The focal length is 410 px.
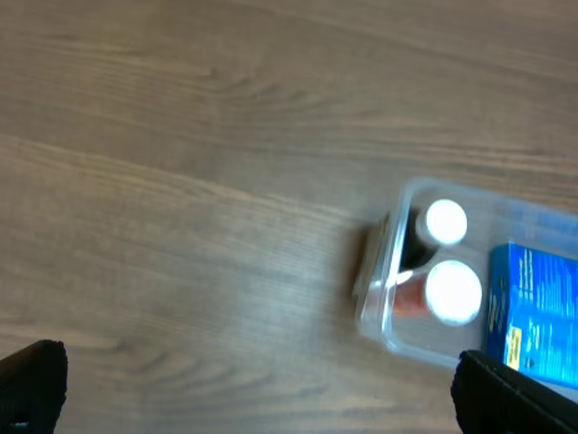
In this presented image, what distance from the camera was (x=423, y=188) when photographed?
12.36 inches

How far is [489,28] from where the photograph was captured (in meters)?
0.488

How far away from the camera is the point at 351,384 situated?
36.4 cm

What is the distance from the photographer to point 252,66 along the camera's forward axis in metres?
0.428

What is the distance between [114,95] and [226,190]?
0.493 ft

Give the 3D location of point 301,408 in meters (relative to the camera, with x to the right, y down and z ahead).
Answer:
(0.010, 0.166, 0.352)

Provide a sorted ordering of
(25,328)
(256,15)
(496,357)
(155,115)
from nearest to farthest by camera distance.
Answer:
(25,328) → (496,357) → (155,115) → (256,15)

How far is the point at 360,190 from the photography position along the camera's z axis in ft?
1.351

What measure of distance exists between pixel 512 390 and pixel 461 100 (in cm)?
43.7

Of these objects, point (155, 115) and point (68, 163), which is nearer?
point (68, 163)

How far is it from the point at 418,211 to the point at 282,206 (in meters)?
0.136

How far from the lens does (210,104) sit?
410mm

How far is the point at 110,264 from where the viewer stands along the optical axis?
356 millimetres

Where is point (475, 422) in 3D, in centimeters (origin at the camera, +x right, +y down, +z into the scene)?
(4.0, 4.4, 9.0)

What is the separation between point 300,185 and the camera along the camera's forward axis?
0.403 metres

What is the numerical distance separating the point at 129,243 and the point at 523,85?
458 millimetres

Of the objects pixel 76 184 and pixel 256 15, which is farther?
pixel 256 15

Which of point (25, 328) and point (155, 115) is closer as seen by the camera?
point (25, 328)

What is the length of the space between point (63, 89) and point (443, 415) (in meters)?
0.476

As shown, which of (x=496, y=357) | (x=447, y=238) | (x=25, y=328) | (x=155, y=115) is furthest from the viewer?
(x=155, y=115)

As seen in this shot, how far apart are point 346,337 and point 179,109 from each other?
274mm

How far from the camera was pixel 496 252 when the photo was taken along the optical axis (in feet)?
1.327

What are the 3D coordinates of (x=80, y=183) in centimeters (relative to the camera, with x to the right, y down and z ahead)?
(-19.7, -3.2, 36.9)
